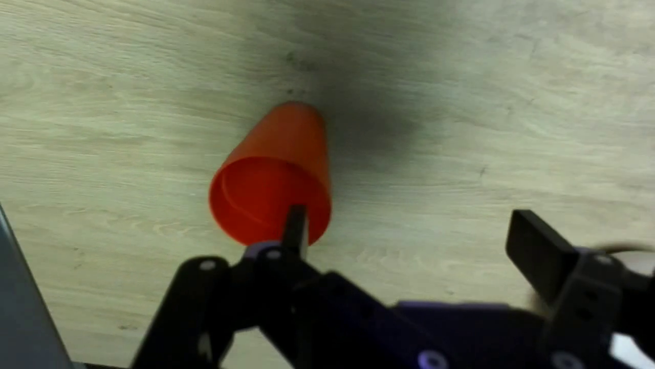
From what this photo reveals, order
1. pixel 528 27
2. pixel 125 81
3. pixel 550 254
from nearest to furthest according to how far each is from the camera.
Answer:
pixel 550 254, pixel 528 27, pixel 125 81

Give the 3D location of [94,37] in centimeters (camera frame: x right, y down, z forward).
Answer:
(-20.6, -13.0, 32.9)

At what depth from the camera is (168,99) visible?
356 millimetres

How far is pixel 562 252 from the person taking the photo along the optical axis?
0.125 m

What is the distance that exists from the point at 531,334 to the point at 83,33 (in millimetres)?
393

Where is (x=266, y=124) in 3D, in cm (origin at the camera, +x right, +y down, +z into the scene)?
(-4.8, -4.7, 28.4)

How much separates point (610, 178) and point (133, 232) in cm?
52.0

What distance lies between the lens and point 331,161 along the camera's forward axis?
15.00 inches

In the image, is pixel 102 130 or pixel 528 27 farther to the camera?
pixel 102 130

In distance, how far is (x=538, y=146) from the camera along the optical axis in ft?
1.172

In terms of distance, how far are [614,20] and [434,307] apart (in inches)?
12.76

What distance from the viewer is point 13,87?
0.359m

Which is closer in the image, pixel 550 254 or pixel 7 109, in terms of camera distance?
pixel 550 254

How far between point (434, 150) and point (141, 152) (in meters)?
0.298

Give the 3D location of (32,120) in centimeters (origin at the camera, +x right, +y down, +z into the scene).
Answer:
(-29.8, -6.6, 37.6)

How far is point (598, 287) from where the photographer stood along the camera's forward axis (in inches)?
3.71

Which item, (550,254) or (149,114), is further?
(149,114)

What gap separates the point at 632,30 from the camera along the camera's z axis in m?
0.299

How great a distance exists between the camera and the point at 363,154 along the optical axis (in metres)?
0.374

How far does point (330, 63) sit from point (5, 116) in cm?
33.0

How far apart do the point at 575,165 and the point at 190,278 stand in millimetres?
384

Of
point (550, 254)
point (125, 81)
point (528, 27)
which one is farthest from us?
point (125, 81)

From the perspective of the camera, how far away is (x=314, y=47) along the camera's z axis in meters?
0.322
